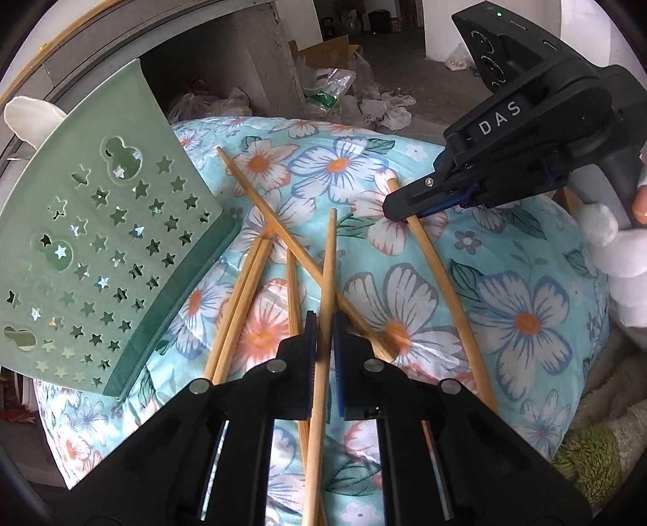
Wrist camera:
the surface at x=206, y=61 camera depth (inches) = 18.1
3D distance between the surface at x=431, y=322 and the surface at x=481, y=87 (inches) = 81.9
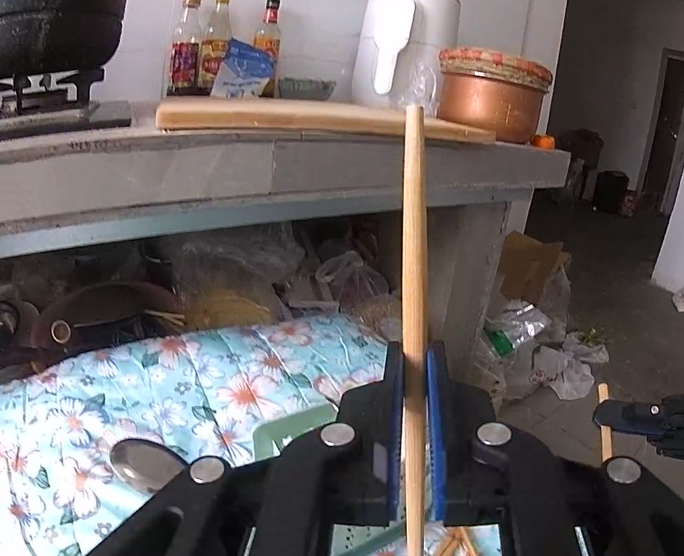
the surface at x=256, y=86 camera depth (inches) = 30.6
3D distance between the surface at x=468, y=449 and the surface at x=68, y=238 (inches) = 17.4
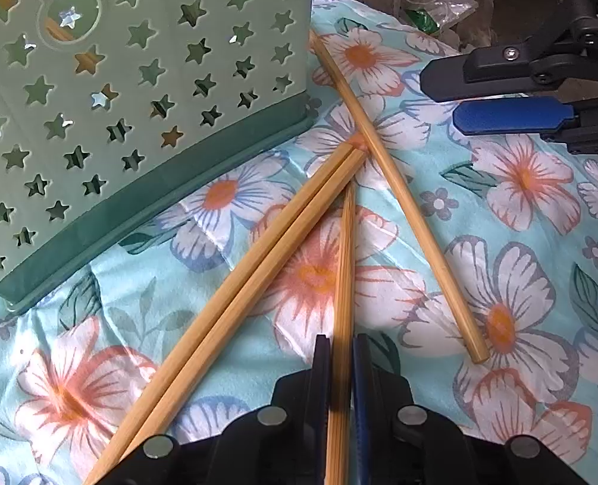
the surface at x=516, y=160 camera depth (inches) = 6.5
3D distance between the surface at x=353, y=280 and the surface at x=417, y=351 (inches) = 1.4
